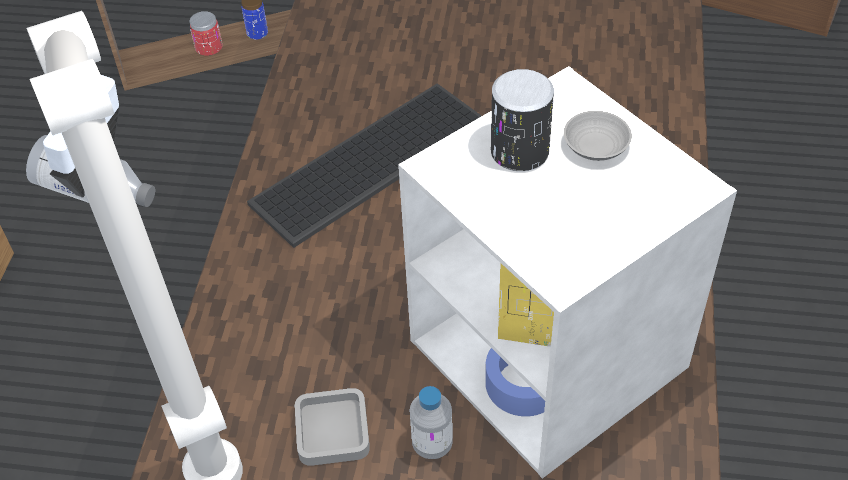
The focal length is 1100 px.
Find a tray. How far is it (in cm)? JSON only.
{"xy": [331, 427], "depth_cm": 158.6}
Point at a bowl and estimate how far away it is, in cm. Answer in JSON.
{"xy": [597, 135], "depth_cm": 140.7}
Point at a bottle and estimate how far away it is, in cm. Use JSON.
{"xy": [431, 423], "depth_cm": 148.5}
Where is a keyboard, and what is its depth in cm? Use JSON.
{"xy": [359, 165], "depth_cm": 190.6}
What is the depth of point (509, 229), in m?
1.314
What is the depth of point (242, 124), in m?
2.902
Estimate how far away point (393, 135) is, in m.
1.951
